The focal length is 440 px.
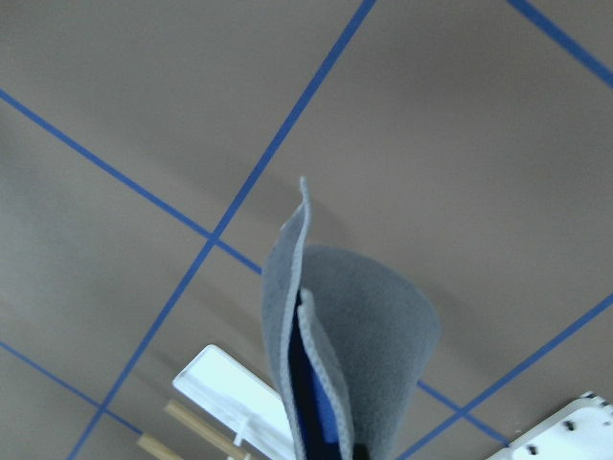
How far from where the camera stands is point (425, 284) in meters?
0.52

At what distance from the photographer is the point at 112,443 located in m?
0.75

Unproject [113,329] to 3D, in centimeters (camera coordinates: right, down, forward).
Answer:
(-28.3, 14.6, 64.5)

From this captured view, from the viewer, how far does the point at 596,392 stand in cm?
53.0

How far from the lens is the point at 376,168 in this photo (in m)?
0.47

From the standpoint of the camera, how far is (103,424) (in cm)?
73.4

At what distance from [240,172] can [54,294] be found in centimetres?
35.8

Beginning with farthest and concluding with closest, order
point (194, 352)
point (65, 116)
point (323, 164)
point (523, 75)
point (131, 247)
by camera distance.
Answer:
1. point (194, 352)
2. point (131, 247)
3. point (65, 116)
4. point (323, 164)
5. point (523, 75)

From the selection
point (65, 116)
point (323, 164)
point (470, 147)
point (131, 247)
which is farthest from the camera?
point (131, 247)

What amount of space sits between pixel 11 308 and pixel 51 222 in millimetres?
185

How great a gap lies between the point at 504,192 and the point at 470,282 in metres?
0.11

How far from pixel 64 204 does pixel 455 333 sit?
519mm

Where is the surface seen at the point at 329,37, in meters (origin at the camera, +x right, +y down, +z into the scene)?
(0.021, -0.186, 0.433)

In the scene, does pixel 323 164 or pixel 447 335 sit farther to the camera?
pixel 447 335

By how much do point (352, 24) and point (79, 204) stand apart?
40.1 cm

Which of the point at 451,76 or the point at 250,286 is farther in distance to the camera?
the point at 250,286

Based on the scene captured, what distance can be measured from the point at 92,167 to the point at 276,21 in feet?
0.94

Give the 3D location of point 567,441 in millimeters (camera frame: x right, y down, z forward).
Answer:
(330, 270, 559)

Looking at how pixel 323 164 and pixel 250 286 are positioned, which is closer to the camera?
pixel 323 164

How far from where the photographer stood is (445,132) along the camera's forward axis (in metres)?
0.45

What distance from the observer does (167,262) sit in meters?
0.58

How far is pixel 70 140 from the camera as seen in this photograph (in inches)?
21.01

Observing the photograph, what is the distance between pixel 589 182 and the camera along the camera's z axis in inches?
17.26
